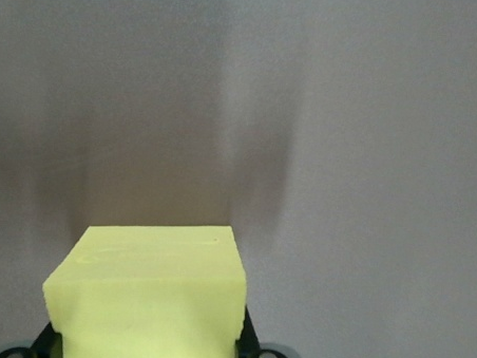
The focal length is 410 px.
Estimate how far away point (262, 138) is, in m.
0.17
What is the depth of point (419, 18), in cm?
16.4
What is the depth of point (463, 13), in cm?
16.5
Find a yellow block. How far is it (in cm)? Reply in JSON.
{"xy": [145, 302], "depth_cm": 12.6}
